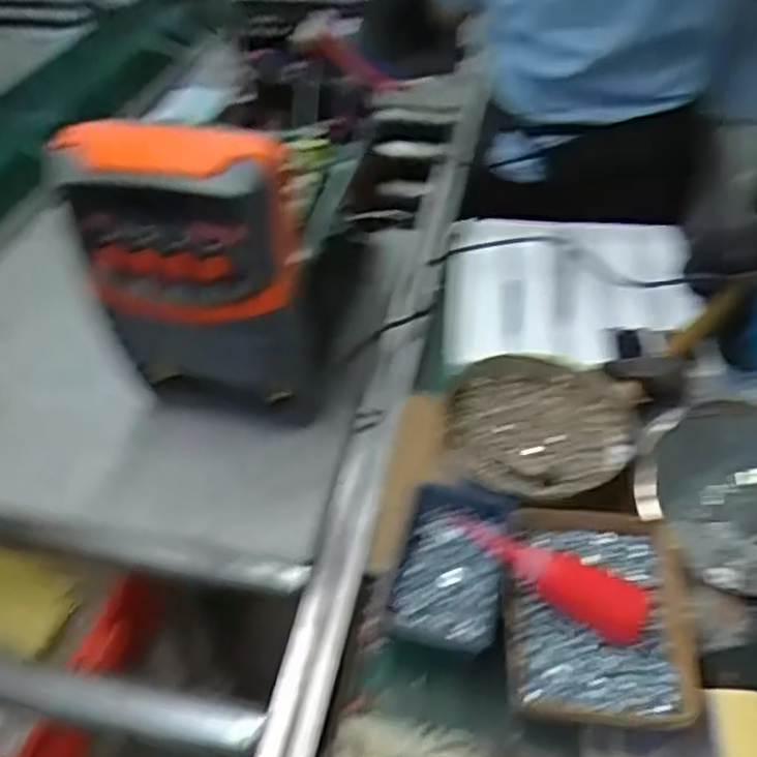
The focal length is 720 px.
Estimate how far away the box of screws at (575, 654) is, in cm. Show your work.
Edges: (603, 511), (603, 723)
Real size ≈ 17.6 cm
Size in pixels = 723 − 511 = 212 px
Depth = focal length × real size ÷ size in pixels = 720 × 17.6 ÷ 212 = 59.8 cm
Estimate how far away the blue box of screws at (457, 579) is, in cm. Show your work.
Edges: (466, 485), (435, 648)
Real size ≈ 14.2 cm
Size in pixels = √((466 − 435)² + (648 − 485)²) = 166 px
Depth = focal length × real size ÷ size in pixels = 720 × 14.2 ÷ 166 = 61.6 cm
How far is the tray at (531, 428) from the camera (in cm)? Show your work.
Edges: (444, 427), (639, 427)
Real size ≈ 19.6 cm
Size in pixels = 639 − 444 = 195 px
Depth = focal length × real size ÷ size in pixels = 720 × 19.6 ÷ 195 = 72.4 cm
